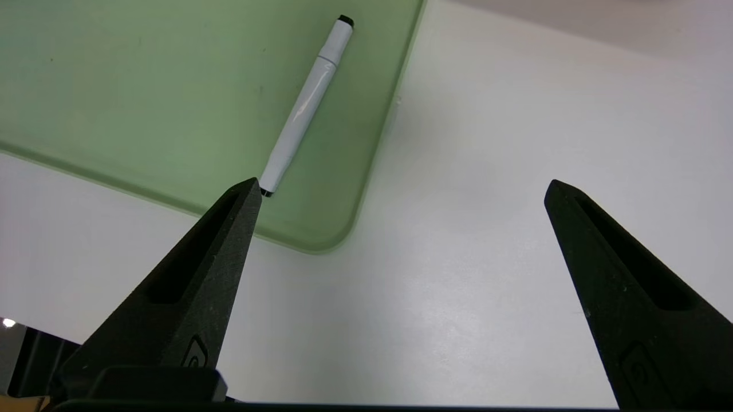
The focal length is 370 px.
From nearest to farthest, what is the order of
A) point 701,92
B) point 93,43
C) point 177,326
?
1. point 177,326
2. point 701,92
3. point 93,43

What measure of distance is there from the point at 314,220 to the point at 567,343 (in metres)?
0.23

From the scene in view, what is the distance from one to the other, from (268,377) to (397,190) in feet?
0.62

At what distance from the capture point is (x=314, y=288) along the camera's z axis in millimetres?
307

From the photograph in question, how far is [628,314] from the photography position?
77mm

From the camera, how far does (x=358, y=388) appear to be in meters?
0.31

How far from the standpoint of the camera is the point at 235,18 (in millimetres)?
303

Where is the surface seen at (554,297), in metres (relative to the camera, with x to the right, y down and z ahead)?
(0.149, 0.071, 0.297)

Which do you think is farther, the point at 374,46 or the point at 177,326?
the point at 374,46

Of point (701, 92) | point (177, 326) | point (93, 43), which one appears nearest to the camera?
point (177, 326)

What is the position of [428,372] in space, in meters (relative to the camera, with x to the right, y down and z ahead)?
(0.048, 0.135, 0.303)

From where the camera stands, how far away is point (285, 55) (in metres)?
0.30

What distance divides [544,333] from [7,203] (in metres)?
0.47

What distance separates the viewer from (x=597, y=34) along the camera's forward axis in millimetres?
292

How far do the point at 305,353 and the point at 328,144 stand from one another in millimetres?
175

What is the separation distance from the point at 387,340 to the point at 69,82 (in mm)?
345

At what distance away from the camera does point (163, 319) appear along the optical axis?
6.8cm

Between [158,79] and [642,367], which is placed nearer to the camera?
[642,367]

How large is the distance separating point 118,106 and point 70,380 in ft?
1.06

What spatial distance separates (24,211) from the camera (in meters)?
0.32

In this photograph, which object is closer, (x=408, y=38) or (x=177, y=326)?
(x=177, y=326)

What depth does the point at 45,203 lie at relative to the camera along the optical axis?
0.32 meters

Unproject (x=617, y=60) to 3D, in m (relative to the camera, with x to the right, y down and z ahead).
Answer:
(0.196, -0.117, 0.292)
